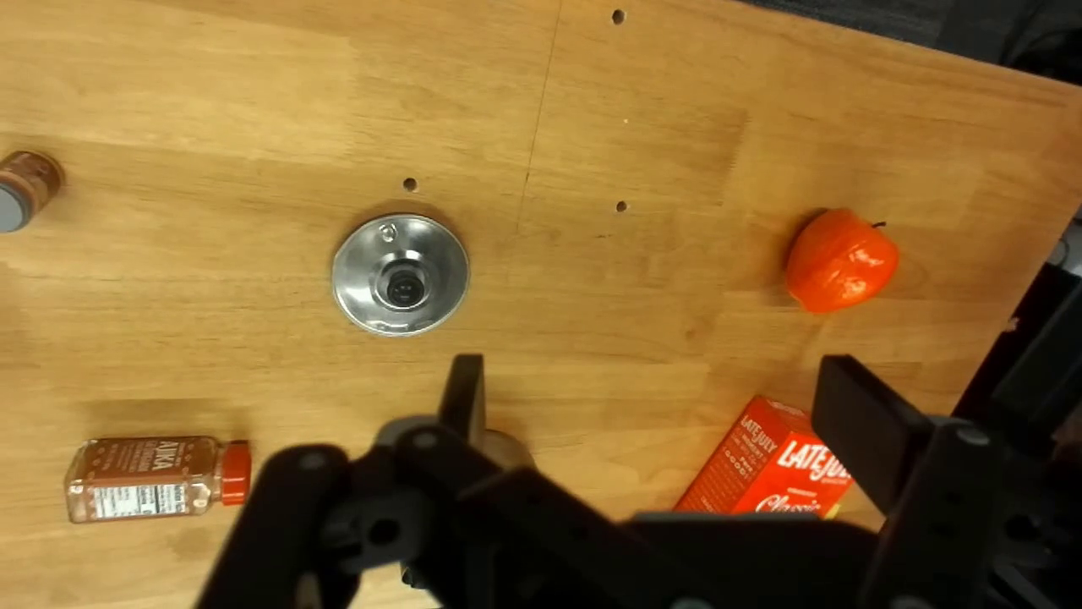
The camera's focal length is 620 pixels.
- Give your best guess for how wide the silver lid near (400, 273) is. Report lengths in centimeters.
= 9.3
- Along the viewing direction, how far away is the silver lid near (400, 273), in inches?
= 16.7
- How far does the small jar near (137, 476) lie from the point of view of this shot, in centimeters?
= 41.3
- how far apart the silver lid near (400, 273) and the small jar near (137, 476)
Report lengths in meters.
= 0.219
